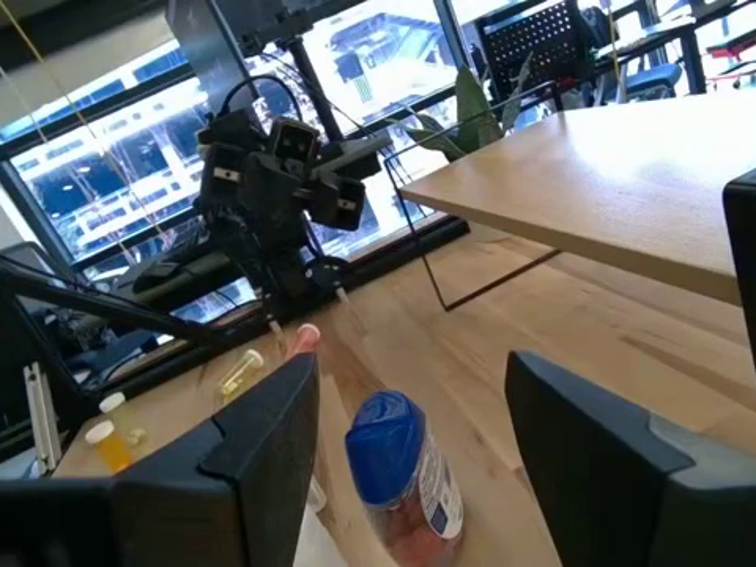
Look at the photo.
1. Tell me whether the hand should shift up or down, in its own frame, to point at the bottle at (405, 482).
down
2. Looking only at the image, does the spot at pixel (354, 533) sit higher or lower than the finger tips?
lower
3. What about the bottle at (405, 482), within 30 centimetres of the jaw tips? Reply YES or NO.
YES
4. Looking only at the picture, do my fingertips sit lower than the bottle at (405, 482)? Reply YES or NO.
NO
